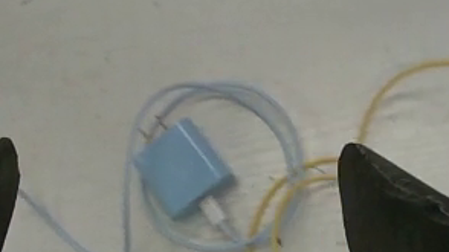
For a two-finger grasp, how wide is the blue plug at pixel (x=183, y=168) (cm)? Leave out the unit. 4.5
